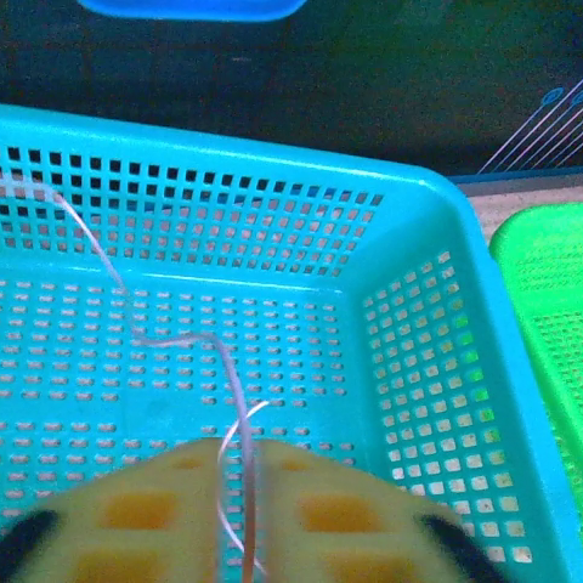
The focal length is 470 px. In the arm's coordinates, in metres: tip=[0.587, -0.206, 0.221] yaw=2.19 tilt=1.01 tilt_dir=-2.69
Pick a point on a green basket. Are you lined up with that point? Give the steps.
Green basket: at (556, 254)
Going straight down, the gripper lands at: (149, 523)
Error right in the picture ≈ 0.277 m
Error up in the picture ≈ 0.180 m
Picture right, in the arm's axes = (cos(yaw), sin(yaw)) = (cos(2.19), sin(2.19)) = (-0.580, 0.814)
Picture up, in the arm's axes = (-sin(yaw), cos(yaw)) = (-0.814, -0.580)
Move = error right × picture right + error up × picture up = 0.277 × (-0.580, 0.814) + 0.180 × (-0.814, -0.580) = (-0.307, 0.121) m
Target = tip + move = (0.587, -0.206) + (-0.307, 0.121) = (0.280, -0.085) m
Length of the move = √((-0.307)² + 0.121²) = 0.330 m
Lined up (within 0.02 m)? 0.330 ≥ 0.02, so no
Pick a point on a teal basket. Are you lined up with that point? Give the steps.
Teal basket: at (344, 273)
Going straight down, the gripper lands at: (149, 523)
Error right in the picture ≈ 0.122 m
Error up in the picture ≈ 0.162 m
Picture right, in the arm's axes = (cos(yaw), sin(yaw)) = (cos(2.19), sin(2.19)) = (-0.580, 0.814)
Picture up, in the arm's axes = (-sin(yaw), cos(yaw)) = (-0.814, -0.580)
Move = error right × picture right + error up × picture up = 0.122 × (-0.580, 0.814) + 0.162 × (-0.814, -0.580) = (-0.203, 0.005) m
Target = tip + move = (0.587, -0.206) + (-0.203, 0.005) = (0.384, -0.201) m
Length of the move = √((-0.203)² + 0.005²) = 0.203 m
Lined up (within 0.02 m)? 0.203 ≥ 0.02, so no
